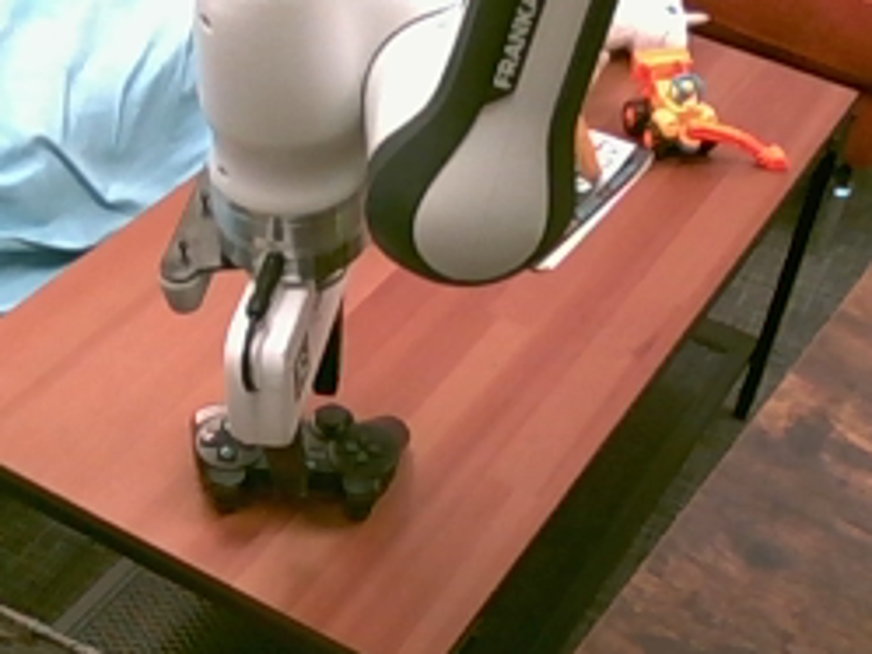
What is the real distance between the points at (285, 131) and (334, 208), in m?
0.059
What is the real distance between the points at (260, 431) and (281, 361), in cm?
5.1
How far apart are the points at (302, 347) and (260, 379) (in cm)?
4.5
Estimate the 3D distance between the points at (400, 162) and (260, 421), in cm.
19.7
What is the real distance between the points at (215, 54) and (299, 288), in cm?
14.0
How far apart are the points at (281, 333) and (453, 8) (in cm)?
18.6
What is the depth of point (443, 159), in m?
0.601
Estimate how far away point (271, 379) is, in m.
0.734
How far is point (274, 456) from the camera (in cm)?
85.0
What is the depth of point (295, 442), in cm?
83.0
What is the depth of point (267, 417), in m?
0.753
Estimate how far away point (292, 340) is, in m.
0.734
